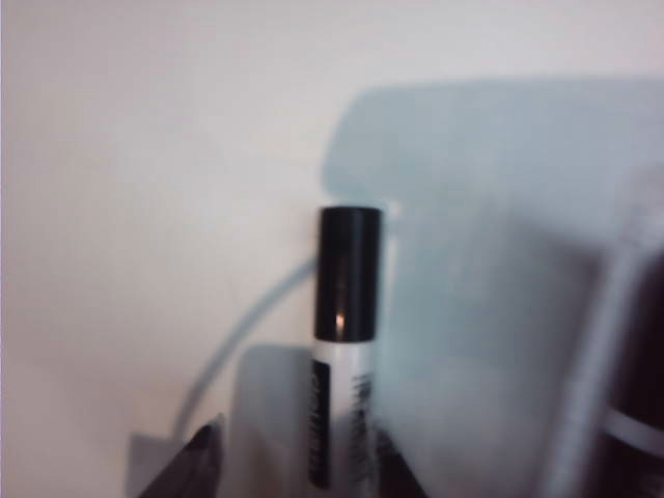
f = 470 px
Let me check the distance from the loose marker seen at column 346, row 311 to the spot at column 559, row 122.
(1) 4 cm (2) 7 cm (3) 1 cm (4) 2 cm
(2) 7 cm
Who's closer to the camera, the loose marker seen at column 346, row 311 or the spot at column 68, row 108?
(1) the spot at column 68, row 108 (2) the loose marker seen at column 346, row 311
(2) the loose marker seen at column 346, row 311
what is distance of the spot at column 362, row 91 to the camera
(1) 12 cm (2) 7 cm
(1) 12 cm
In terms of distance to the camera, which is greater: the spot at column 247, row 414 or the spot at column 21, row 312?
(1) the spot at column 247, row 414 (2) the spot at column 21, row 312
(2) the spot at column 21, row 312
